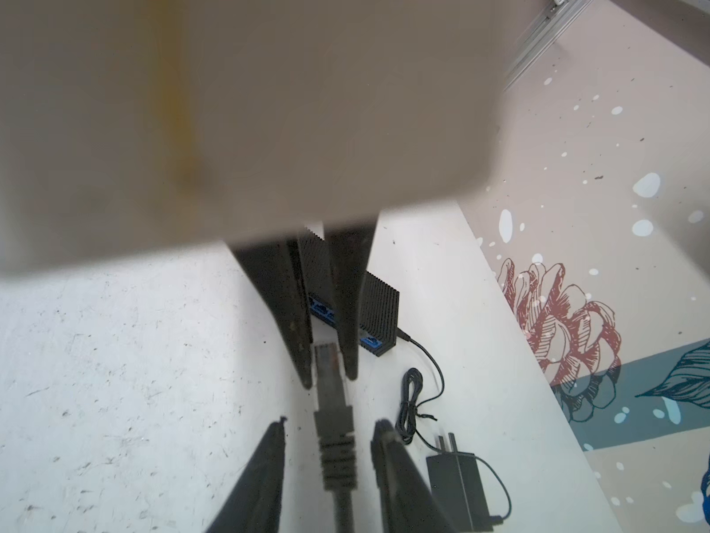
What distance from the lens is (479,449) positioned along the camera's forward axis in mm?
322

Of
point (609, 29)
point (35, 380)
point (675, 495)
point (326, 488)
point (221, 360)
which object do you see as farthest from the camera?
point (609, 29)

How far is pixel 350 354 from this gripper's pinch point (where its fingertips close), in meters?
0.025

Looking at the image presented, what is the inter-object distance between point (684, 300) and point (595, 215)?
0.513 ft

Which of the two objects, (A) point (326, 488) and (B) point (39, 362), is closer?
(A) point (326, 488)

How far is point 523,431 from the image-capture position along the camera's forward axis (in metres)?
0.385

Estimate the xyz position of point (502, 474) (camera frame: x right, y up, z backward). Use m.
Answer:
(0.149, -0.200, -0.324)

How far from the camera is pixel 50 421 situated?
142mm

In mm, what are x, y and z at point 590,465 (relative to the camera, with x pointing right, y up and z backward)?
(337, -268, -466)

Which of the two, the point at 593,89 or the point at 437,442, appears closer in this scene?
the point at 437,442

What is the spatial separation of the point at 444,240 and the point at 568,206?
0.226 meters

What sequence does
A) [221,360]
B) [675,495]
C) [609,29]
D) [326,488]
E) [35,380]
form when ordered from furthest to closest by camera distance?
1. [609,29]
2. [675,495]
3. [221,360]
4. [35,380]
5. [326,488]

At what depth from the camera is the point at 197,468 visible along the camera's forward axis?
0.170 m

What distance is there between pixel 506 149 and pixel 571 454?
0.523m

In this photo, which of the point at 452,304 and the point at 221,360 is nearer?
the point at 221,360

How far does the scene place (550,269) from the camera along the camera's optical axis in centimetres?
55.9

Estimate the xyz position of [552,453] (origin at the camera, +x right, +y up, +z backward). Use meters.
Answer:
(0.243, -0.217, -0.396)

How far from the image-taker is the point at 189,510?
159 millimetres

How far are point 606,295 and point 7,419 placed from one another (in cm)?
66.4

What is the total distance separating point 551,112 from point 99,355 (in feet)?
2.501

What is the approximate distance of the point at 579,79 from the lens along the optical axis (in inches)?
22.82

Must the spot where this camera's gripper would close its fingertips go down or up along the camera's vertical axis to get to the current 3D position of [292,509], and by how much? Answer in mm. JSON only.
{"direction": "down", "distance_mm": 96}

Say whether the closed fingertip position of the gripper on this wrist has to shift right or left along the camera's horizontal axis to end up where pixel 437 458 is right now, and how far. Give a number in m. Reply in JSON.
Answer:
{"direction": "right", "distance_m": 0.078}

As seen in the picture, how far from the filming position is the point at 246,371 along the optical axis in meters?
0.215

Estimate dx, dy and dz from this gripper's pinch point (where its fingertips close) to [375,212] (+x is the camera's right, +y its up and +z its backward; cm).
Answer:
(1.2, 5.7, 4.5)

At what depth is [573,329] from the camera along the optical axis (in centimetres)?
51.7

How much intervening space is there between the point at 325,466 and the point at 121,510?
0.132 metres
